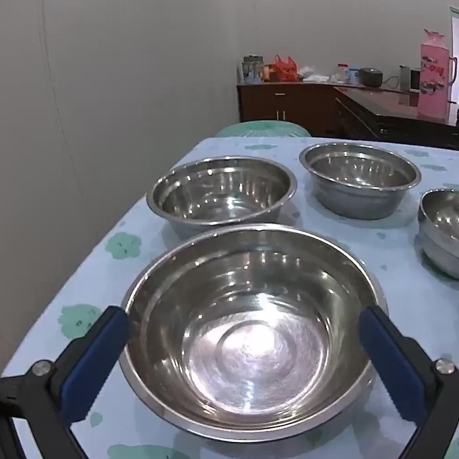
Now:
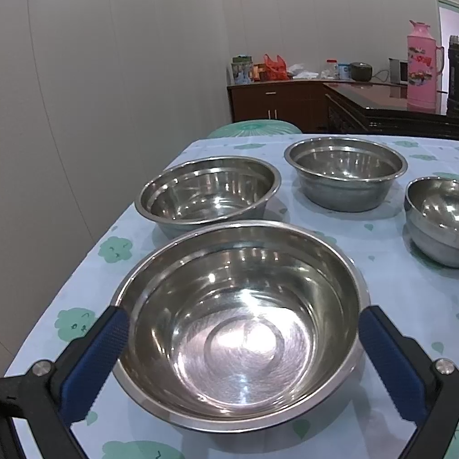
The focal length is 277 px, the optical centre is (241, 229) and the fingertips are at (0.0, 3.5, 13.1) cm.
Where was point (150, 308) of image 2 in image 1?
[162, 309]
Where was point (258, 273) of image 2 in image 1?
[277, 278]
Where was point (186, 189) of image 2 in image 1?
[199, 187]
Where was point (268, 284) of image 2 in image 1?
[286, 290]
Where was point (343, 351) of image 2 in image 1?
[359, 364]
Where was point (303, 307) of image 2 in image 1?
[319, 317]
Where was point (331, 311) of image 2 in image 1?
[348, 322]
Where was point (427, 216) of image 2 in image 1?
[439, 228]
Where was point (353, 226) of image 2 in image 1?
[365, 233]
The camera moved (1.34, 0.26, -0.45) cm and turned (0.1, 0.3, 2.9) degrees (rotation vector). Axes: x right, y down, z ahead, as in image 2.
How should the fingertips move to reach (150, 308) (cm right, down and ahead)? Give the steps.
Match in image 1: (162, 309)
Lens distortion: too large to triangulate
Estimated depth ~ 20.6 cm
Right of the camera ~ -7.3 cm
Down from the camera ~ 6.3 cm
Offset = (right, down, depth) - fingertips = (-7.3, 6.3, 20.6) - (0.0, 3.5, 13.1) = (-7.3, 2.8, 7.5) cm
Between the fingers? no
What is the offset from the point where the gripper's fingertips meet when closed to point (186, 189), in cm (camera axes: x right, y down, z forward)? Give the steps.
Match in image 1: (199, 187)
Lens distortion: small
With the camera's turn undone = (199, 187) rotated by (-0.1, -0.3, -2.9) degrees = (195, 190)
Parallax in x = 195 - 186 = 9 px, too small to triangulate
Estimated depth ~ 36.9 cm
Right of the camera ~ -7.5 cm
Down from the camera ~ -5.6 cm
Offset = (right, down, depth) - fingertips = (-7.5, -5.6, 36.9) - (0.0, 3.5, 13.1) = (-7.5, -9.1, 23.8) cm
Between the fingers? no
